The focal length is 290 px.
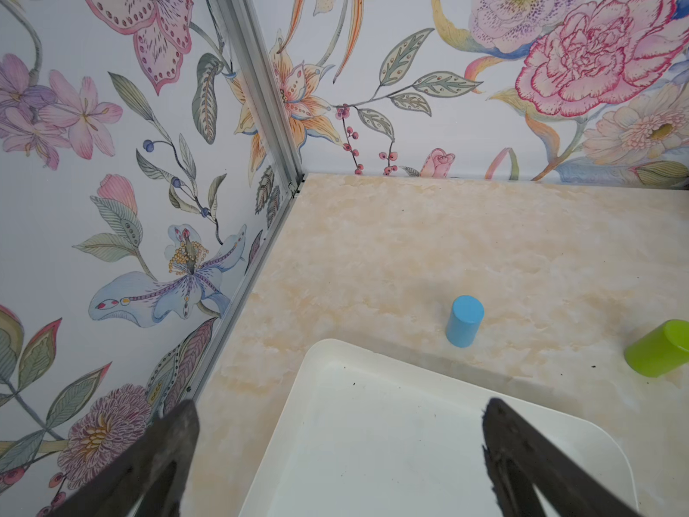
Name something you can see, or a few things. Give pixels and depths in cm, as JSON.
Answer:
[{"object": "small blue cylinder", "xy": [464, 321], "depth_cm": 28.4}]

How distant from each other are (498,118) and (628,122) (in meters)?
0.159

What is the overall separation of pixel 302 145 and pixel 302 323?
0.332 m

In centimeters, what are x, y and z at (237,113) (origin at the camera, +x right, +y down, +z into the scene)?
(-16.2, -20.5, 43.4)

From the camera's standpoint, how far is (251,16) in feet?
1.297

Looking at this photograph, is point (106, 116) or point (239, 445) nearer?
point (106, 116)

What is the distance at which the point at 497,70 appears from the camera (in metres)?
0.378

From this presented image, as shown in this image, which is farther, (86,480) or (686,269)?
(686,269)

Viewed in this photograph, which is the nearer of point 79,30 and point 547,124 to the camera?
point 79,30

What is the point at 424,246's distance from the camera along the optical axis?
41.4 centimetres

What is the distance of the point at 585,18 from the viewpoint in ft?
1.052

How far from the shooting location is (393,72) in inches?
16.22

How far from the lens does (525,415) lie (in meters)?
0.260

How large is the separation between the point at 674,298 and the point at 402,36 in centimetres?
42.8

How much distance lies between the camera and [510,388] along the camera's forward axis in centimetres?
29.5

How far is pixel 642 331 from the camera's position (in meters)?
0.305

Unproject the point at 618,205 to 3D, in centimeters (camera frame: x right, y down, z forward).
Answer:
(38.0, -7.0, 40.3)

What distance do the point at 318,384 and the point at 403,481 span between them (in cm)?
11.6
